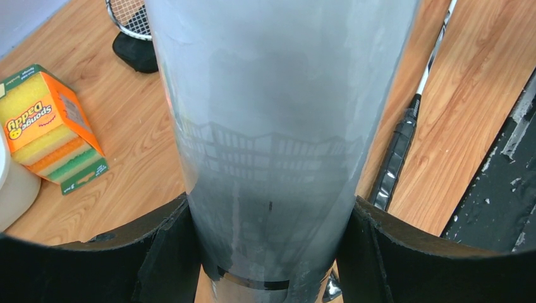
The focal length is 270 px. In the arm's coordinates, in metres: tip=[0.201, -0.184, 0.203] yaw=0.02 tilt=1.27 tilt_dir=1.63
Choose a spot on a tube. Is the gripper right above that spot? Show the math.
Tube: pixel (278, 67)
Where the gripper would land: (270, 186)
Offset right in the image ≈ 0.015 m
Offset up in the image ≈ -0.002 m
Image right, in the arm's axes = (cos(yaw), sin(yaw)) = (cos(0.02), sin(0.02)) = (1.000, 0.020)
Image up, in the arm's axes = (-sin(yaw), cos(yaw)) = (-0.020, 1.000)
Move = offset right × image right + offset up × image up = 0.015 × (1.000, 0.020) + (-0.002) × (-0.020, 1.000) = (0.015, -0.002) m
Target = tip + move = (0.201, -0.184) + (0.015, -0.002) = (0.216, -0.186) m
Distance to move = √(0.015² + (-0.002)²) = 0.015 m
Lined up (within 0.02 m)? 0.015 < 0.02, so yes
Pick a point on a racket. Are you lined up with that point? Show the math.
Racket: pixel (136, 23)
Where the gripper would land: (270, 186)
Offset right in the image ≈ -0.241 m
Offset up in the image ≈ 0.318 m
Image right, in the arm's axes = (cos(yaw), sin(yaw)) = (cos(0.02), sin(0.02)) = (1.000, 0.020)
Image up, in the arm's axes = (-sin(yaw), cos(yaw)) = (-0.020, 1.000)
Move = offset right × image right + offset up × image up = -0.241 × (1.000, 0.020) + 0.318 × (-0.020, 1.000) = (-0.247, 0.313) m
Target = tip + move = (0.201, -0.184) + (-0.247, 0.313) = (-0.046, 0.129) m
Distance to move = √((-0.247)² + 0.313²) = 0.399 m
Lined up (within 0.02 m)? 0.399 ≥ 0.02, so no
